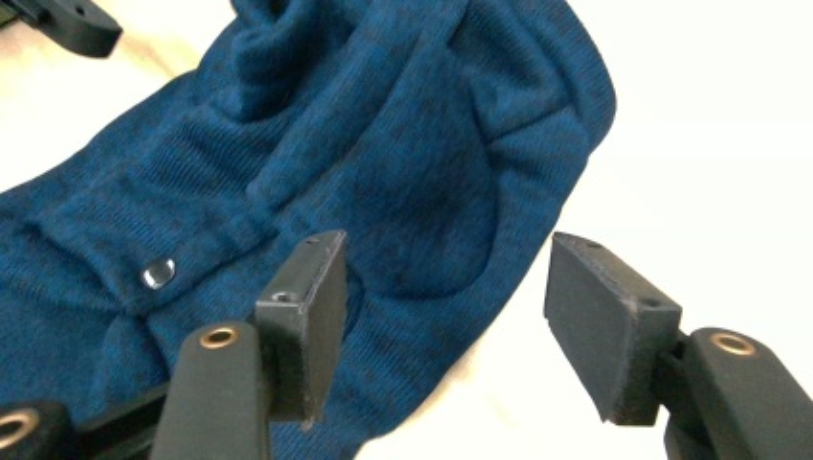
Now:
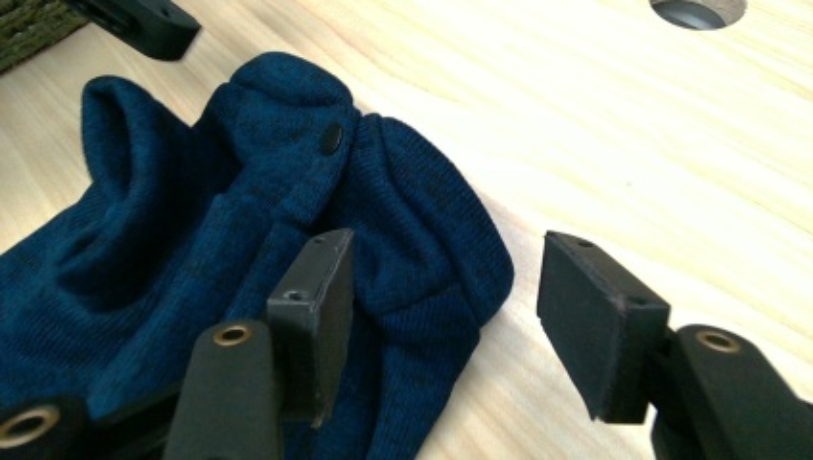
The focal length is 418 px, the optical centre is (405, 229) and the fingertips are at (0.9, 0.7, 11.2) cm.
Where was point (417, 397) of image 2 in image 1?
[533, 211]
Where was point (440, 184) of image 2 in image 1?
[559, 14]
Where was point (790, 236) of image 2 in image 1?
out of view
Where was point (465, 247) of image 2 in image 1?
[580, 71]
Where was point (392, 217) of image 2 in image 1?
[513, 46]
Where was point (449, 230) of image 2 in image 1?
[566, 56]
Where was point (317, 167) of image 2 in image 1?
[441, 7]
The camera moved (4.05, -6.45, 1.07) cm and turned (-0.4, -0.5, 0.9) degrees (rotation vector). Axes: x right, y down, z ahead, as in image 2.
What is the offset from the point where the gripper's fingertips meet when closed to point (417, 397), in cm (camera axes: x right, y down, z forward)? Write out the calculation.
Match in image 1: (533, 211)
Lens distortion: small
Corrected for the turn = (533, 211) rotated by (0.4, 0.5, -0.9) degrees = (537, 206)
Disparity in y = 206 - 397 = -191 px
Pixels from centre = 206 - 229 = -23 px
Depth = (focal length · move down - pixels from centre · move ahead) / disparity = (418 · (-6.45) - (-23) · 1.07) / (-191) = (-2696.1 - (-24.61)) / (-191) = -2671.49 / (-191) = 14.0 cm
Right of the camera = (x - centre x) · depth / focal length = (417 - 405) · 14.0 / 418 = 0.4 cm
Down from the camera = (y - centre y) · depth / focal length = (397 - 229) · 14.0 / 418 = 5.6 cm
From the fingertips = (right, down, depth) - fingertips = (0.4, 5.6, 14.0) - (0.9, 0.7, 11.2) = (-0.5, 4.9, 2.8) cm
Would closing now pinch that exact spot? no
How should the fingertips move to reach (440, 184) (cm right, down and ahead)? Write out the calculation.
Match in image 1: (559, 14)
Lens distortion: small
Corrected for the turn = (559, 14) rotated by (0.4, 0.5, -0.9) degrees = (560, 7)
Disparity in y = 7 - 184 = -177 px
Pixels from centre = 7 - 229 = -222 px
Depth = (focal length · move down - pixels from centre · move ahead) / disparity = (418 · (-6.45) - (-222) · 1.07) / (-177) = (-2696.1 - (-237.54)) / (-177) = -2458.56 / (-177) = 13.9 cm
Right of the camera = (x - centre x) · depth / focal length = (440 - 405) · 13.9 / 418 = 1.2 cm
Down from the camera = (y - centre y) · depth / focal length = (184 - 229) · 13.9 / 418 = -1.5 cm
From the fingertips = (right, down, depth) - fingertips = (1.2, -1.5, 13.9) - (0.9, 0.7, 11.2) = (0.3, -2.2, 2.7) cm
Would closing now pinch that exact spot? no
